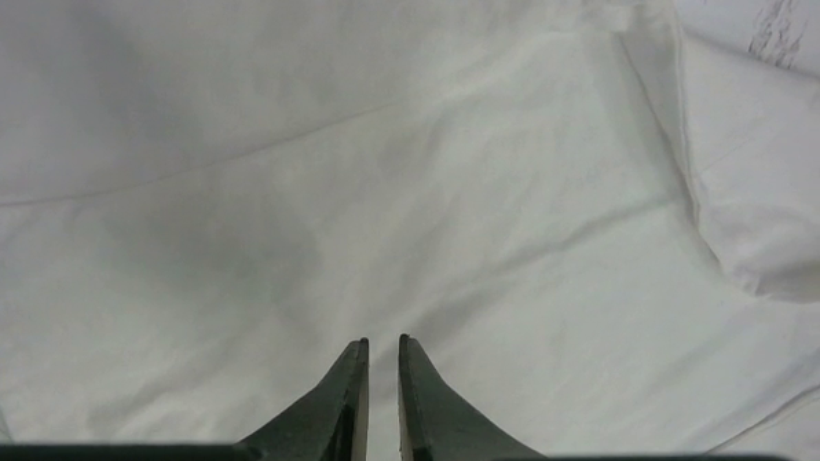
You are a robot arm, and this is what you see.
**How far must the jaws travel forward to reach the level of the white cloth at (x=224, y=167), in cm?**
5.0

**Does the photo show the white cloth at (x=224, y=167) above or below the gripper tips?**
above

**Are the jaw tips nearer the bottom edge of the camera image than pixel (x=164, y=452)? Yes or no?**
no

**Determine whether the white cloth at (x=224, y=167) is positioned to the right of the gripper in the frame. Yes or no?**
no

